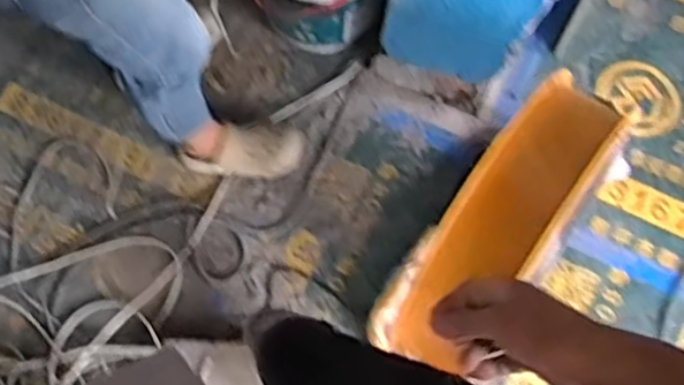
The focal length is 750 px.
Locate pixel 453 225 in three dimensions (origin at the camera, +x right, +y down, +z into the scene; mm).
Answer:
(158, 44, 1128)

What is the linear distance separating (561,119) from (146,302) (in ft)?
2.795

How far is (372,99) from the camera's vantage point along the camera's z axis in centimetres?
161.0

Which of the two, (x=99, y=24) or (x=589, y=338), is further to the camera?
(x=99, y=24)

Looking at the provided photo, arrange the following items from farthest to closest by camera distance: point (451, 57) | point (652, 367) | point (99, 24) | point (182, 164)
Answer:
point (182, 164) > point (451, 57) > point (99, 24) > point (652, 367)

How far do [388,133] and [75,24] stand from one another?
0.825 metres

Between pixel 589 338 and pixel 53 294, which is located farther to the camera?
pixel 53 294

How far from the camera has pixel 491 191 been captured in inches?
45.10

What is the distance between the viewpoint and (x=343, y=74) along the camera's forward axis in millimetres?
1615

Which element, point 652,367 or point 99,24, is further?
point 99,24

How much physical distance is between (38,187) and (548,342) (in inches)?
48.92

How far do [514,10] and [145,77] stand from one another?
57.3 cm

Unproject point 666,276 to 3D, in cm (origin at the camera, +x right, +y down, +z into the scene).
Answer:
(62.6, 15.6, 155.9)

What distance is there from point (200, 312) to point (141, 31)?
0.680m

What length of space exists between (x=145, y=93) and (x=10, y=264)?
1.923 feet

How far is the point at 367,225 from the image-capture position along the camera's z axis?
5.082ft

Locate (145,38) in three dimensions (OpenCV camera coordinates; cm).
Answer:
(-27.5, -21.4, 99.9)

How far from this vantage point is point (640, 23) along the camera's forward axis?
5.549 feet

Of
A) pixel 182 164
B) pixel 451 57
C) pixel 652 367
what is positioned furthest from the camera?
pixel 182 164

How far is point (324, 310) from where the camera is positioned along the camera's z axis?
1.506 m

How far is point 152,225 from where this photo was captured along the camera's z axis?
1.532 metres

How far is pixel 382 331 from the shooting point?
1.432m

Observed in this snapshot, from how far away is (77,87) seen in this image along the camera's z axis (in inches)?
61.96
